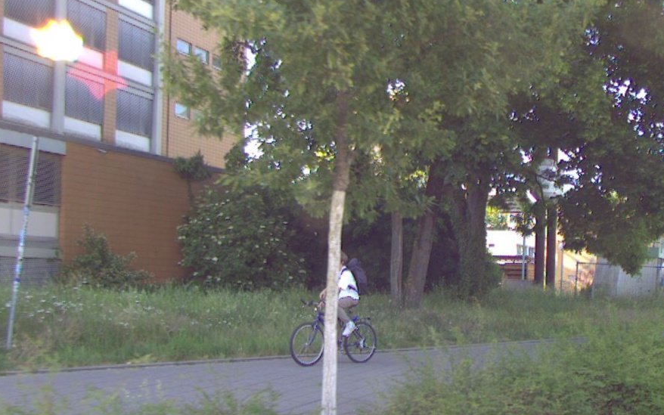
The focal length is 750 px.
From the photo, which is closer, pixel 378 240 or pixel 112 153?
pixel 112 153

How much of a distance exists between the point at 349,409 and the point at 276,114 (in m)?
3.57

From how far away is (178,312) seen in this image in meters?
13.9

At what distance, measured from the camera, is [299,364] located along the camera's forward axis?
1116 centimetres

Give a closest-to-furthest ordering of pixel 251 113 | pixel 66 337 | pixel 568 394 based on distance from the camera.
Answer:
pixel 251 113, pixel 568 394, pixel 66 337

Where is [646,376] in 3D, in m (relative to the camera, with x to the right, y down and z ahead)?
(3.26, 1.67, 7.44)

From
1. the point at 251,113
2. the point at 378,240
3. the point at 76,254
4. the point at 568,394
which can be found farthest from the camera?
the point at 378,240

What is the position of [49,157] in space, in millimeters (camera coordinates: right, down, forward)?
(-7948, -1304, 22167)

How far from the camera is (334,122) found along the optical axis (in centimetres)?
588

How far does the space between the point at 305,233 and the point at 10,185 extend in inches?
444

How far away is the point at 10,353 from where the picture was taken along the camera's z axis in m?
10.4

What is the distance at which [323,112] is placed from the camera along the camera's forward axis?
5.41m

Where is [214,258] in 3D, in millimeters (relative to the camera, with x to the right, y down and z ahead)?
(-3843, 1660, 25065)

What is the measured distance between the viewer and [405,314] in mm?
16855

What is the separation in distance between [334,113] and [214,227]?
66.8ft

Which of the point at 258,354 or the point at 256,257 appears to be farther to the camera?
the point at 256,257

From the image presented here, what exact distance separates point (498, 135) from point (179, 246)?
14.3 meters

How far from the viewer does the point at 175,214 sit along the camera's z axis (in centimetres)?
2584

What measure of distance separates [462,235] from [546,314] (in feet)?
20.4

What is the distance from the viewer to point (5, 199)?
21.0 metres

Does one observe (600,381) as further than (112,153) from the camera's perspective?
No

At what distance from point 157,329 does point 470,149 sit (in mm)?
6919

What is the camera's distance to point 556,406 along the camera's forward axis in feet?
20.8
